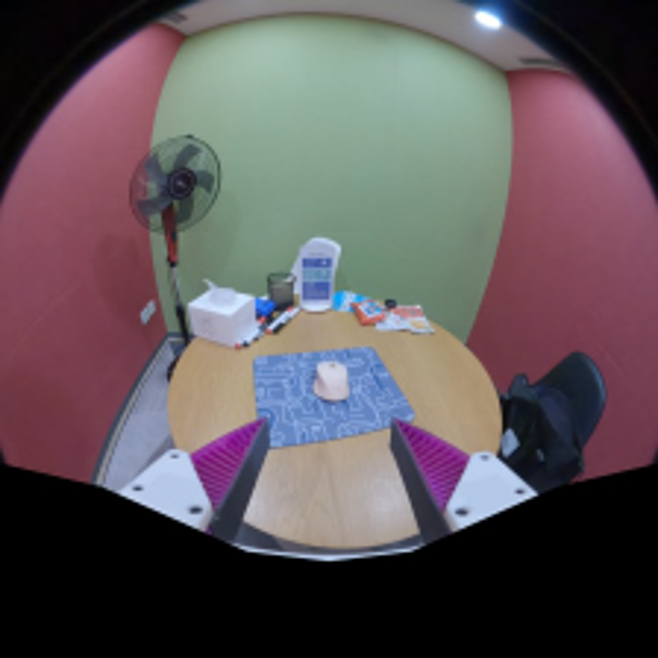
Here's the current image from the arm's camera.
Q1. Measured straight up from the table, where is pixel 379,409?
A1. 0.0 cm.

